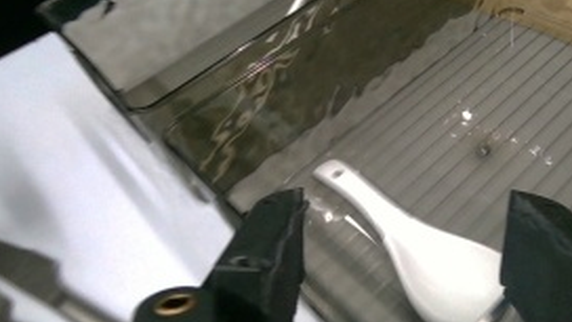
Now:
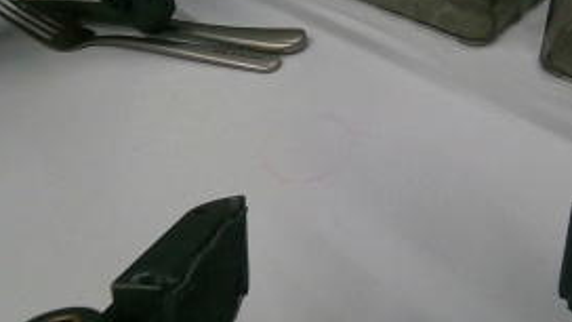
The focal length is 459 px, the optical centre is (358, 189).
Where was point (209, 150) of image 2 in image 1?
out of view
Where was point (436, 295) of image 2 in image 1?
out of view
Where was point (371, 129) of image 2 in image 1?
out of view
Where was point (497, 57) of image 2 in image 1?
out of view
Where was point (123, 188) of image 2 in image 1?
out of view
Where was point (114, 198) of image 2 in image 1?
out of view
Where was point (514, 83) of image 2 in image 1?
out of view
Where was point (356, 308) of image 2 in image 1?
out of view
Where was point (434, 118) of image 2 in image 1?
out of view
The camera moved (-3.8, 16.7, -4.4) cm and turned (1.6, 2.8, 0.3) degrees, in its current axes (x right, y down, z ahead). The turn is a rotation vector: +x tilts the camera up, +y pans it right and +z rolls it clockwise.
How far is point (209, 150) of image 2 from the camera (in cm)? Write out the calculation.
In image 1: out of view, so can't triangulate
Depth by eye ≈ 20.1 cm
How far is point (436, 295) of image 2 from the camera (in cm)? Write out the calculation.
In image 1: out of view, so can't triangulate
Depth by eye ≈ 14.4 cm
